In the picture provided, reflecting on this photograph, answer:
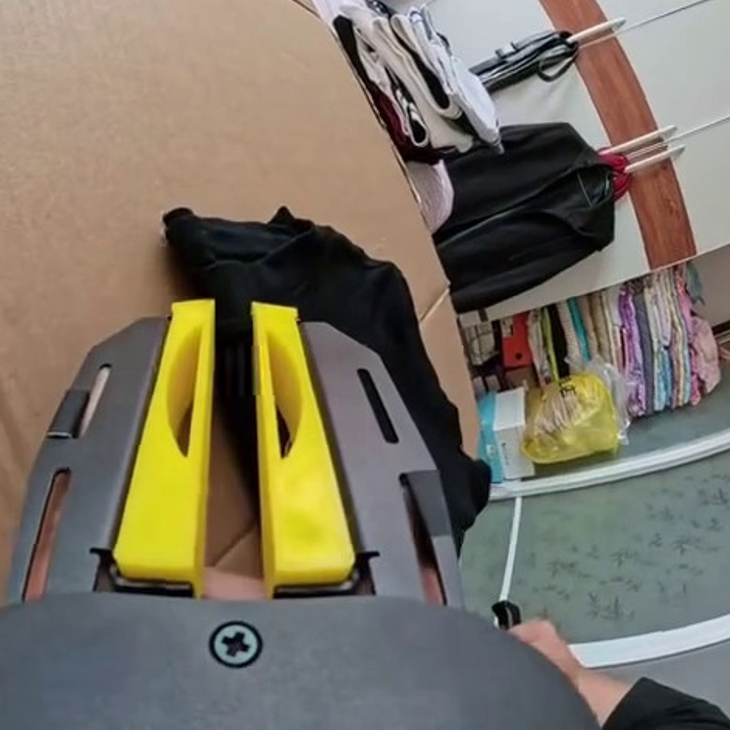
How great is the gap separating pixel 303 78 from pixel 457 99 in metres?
0.467

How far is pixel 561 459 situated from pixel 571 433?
0.587 feet

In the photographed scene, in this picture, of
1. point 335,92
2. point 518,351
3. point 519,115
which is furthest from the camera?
point 518,351

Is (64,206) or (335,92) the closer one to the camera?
(64,206)

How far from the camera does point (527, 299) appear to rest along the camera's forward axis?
7.932ft

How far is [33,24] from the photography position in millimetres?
152

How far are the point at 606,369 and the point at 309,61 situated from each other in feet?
7.492

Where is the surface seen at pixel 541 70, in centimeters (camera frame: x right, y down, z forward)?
(104.1, -144.6, 193.5)

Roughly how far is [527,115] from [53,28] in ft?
8.106

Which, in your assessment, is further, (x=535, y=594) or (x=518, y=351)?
(x=518, y=351)

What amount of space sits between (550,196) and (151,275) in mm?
2239

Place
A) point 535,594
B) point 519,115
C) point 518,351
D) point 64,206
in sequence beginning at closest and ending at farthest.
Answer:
point 64,206, point 535,594, point 519,115, point 518,351

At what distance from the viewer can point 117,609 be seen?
1.88 inches

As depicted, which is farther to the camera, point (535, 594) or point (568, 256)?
point (568, 256)

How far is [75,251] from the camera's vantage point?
172 millimetres

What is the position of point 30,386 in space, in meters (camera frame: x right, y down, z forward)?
(-0.135, 0.013, 0.143)

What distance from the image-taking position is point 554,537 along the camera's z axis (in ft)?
6.728

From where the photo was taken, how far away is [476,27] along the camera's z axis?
196.8 cm

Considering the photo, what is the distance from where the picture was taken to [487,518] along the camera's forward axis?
2.370 meters

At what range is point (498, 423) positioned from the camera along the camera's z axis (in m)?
2.444

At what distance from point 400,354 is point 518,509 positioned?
2.240 metres

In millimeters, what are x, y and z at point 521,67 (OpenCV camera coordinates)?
(937, -1475, 1952)

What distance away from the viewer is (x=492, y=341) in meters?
2.802
